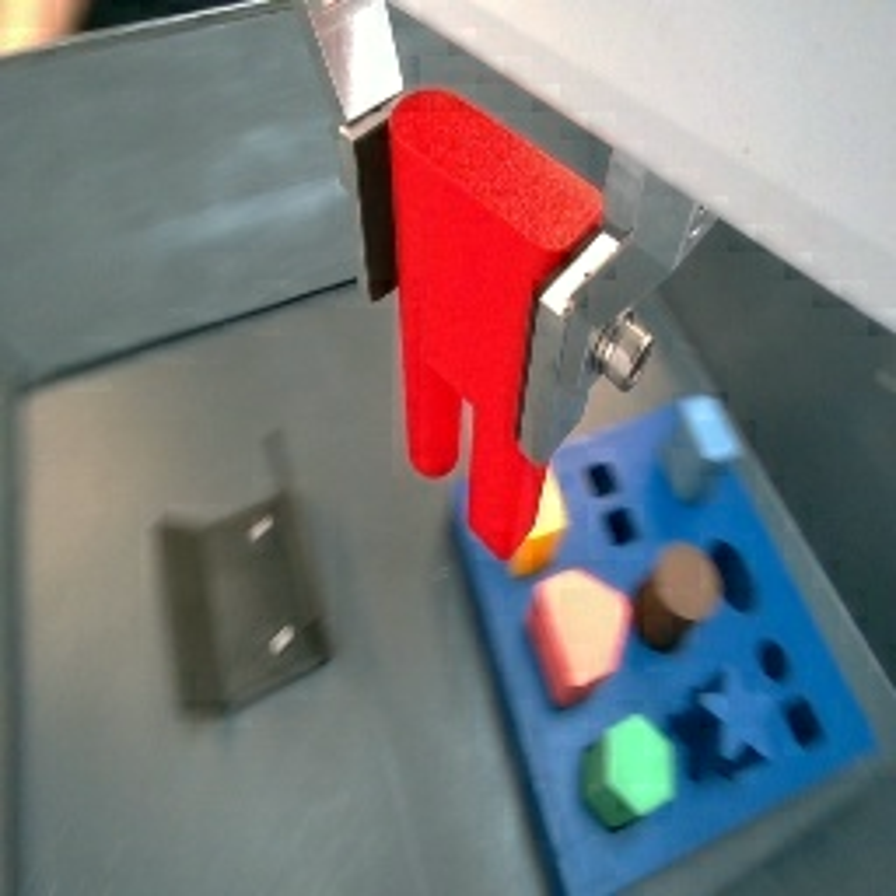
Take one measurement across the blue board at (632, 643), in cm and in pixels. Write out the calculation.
True size ≈ 23.1 cm
Opposite edges: (505, 707), (784, 567)
Apparent size = √((784 − 505)² + (707 − 567)²) = 312 px
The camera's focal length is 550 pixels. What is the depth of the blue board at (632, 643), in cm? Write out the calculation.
Distance = focal length × true size / apparent size = 550 × 23.1 / 312 = 40.7 cm
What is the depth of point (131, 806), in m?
0.376
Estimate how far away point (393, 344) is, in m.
0.552
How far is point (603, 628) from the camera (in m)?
0.337
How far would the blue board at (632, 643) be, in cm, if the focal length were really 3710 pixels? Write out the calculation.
Distance = focal length × true size / apparent size = 3710 × 23.1 / 312 = 274.7 cm
